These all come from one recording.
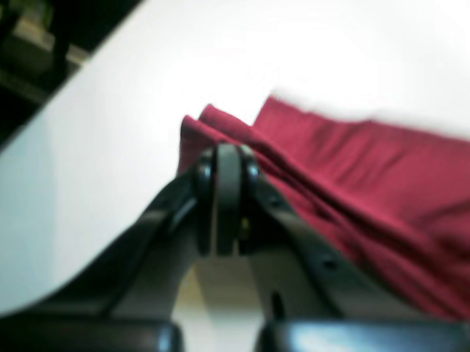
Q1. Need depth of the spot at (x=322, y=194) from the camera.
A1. approximately 24 centimetres

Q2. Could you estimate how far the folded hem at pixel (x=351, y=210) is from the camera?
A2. approximately 24 centimetres

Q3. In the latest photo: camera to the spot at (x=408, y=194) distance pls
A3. approximately 26 centimetres

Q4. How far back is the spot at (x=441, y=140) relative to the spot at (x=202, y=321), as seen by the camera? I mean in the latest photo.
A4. approximately 9 centimetres

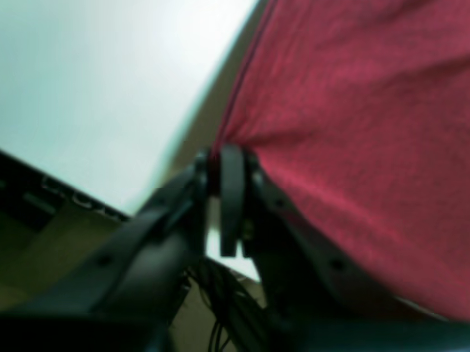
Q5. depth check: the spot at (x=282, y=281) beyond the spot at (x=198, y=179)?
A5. no

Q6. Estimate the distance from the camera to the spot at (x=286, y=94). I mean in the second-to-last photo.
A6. approximately 30 centimetres

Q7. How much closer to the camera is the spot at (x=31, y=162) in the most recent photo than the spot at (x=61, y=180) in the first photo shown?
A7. 12 centimetres

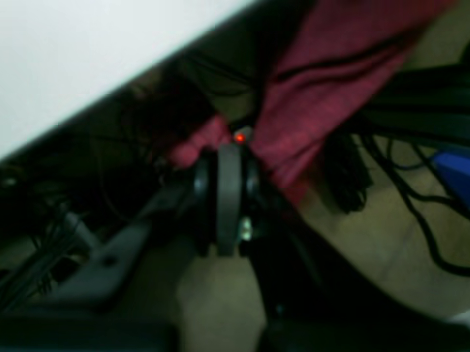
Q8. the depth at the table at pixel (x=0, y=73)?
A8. approximately 9 centimetres

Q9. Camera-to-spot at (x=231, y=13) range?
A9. approximately 8 centimetres

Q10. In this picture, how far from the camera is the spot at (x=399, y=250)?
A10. approximately 93 centimetres

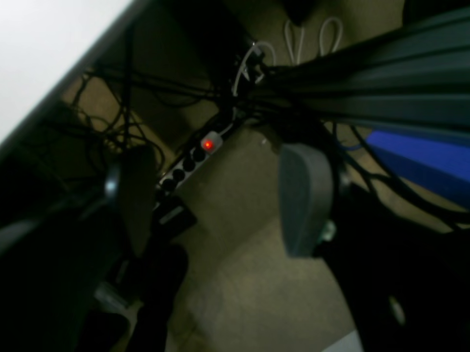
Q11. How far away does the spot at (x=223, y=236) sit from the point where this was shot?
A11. approximately 93 centimetres

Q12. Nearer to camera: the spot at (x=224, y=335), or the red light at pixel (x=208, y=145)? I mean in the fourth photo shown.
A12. the red light at pixel (x=208, y=145)

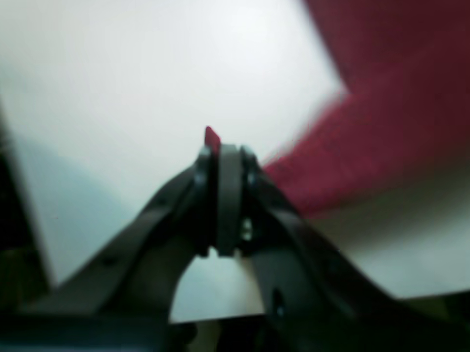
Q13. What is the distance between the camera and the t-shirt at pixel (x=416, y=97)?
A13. approximately 16 centimetres

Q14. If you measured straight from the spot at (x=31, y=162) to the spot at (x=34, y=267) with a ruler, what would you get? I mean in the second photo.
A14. approximately 86 centimetres

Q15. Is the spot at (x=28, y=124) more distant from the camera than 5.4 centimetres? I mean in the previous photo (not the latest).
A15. yes

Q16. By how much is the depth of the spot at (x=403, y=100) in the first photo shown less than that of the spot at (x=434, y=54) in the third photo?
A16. 50 centimetres

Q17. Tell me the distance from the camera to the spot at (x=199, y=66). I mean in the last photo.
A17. approximately 19 centimetres

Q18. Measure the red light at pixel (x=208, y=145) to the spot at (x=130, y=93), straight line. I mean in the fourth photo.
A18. approximately 28 centimetres

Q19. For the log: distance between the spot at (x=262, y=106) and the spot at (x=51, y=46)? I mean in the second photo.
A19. approximately 10 centimetres

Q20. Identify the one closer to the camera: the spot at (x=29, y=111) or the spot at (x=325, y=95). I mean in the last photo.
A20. the spot at (x=325, y=95)

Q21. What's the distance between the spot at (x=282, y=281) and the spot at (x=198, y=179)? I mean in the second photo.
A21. approximately 5 centimetres

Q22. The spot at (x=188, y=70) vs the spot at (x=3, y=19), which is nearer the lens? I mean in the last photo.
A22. the spot at (x=188, y=70)

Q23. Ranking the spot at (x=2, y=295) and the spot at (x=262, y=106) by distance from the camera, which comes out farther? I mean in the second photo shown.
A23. the spot at (x=2, y=295)

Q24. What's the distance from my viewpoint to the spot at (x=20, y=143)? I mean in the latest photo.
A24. approximately 24 centimetres

